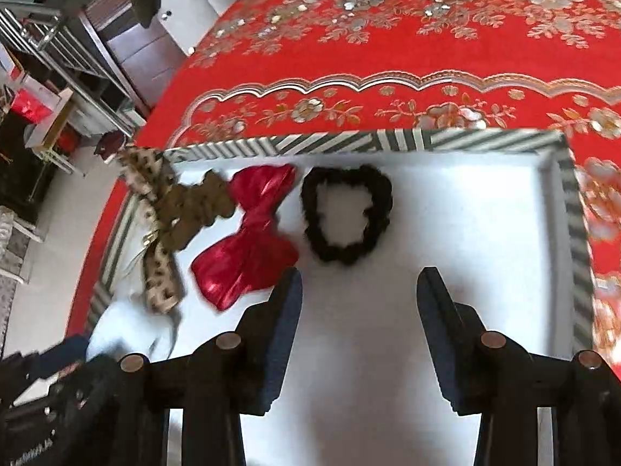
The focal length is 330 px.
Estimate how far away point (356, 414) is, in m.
0.15
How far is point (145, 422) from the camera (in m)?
0.05
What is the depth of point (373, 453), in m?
0.13
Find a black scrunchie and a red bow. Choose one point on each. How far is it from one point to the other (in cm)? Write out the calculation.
Black scrunchie: at (379, 185), depth ≈ 20.1 cm
Red bow: at (247, 261), depth ≈ 19.0 cm
Gap across the image ≈ 9.1 cm
Depth gap = 20.1 - 19.0 = 1.1 cm
Distance = sqrt(gap across the image^2 + depth gap^2) = sqrt(9.1^2 + 1.1^2) = 9.2 cm
